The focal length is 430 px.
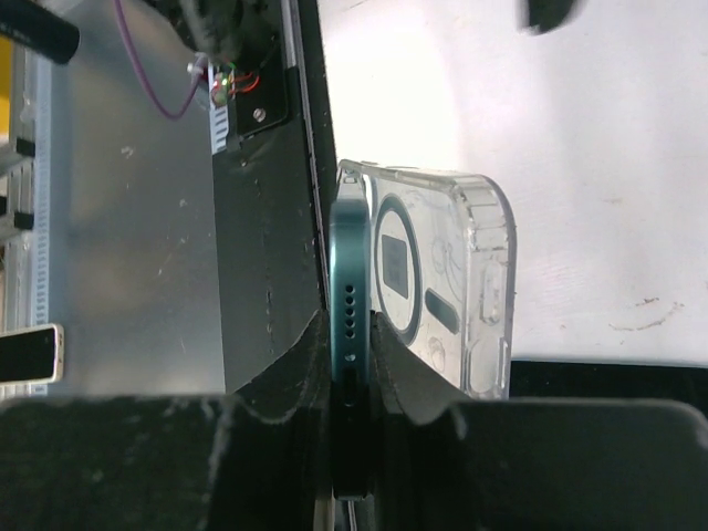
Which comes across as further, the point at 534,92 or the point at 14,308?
the point at 14,308

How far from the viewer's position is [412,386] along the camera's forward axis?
83 millimetres

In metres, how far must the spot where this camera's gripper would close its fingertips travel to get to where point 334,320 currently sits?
0.062

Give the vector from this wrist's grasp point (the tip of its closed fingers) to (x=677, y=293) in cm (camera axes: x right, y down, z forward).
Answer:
(22.8, 0.0, 15.1)

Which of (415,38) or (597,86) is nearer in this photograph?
(597,86)

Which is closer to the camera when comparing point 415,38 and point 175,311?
point 415,38

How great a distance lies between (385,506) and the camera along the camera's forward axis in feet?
0.265

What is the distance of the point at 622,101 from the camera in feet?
1.081

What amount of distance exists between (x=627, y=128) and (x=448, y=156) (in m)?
0.139

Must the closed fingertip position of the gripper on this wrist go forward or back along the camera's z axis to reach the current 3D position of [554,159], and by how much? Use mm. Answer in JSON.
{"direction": "forward", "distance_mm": 197}

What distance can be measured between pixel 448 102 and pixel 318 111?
143 mm

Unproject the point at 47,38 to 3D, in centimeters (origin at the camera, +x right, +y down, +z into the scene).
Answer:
(-46.2, -34.5, 63.8)

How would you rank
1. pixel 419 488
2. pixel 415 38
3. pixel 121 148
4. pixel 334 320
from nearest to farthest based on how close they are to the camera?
1. pixel 419 488
2. pixel 334 320
3. pixel 415 38
4. pixel 121 148

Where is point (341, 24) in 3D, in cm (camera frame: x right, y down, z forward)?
(-1.5, -25.9, 45.5)

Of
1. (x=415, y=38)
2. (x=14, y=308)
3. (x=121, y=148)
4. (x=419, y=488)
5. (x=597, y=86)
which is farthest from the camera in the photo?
(x=14, y=308)

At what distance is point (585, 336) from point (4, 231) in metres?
0.808

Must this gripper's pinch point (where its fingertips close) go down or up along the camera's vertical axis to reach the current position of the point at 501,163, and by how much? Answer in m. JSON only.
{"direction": "up", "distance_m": 0.107}

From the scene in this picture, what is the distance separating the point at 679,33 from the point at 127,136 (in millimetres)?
620

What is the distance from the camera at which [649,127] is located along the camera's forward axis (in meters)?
0.320

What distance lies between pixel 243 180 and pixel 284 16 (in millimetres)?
195

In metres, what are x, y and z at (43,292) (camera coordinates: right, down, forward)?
(-0.464, 0.036, 0.634)

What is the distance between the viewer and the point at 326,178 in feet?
1.457

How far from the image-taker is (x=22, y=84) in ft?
2.406

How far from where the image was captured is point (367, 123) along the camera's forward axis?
426mm

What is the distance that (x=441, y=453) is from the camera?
0.044 meters

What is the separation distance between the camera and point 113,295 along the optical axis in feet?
1.850

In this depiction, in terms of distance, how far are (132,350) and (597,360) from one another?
0.509 metres
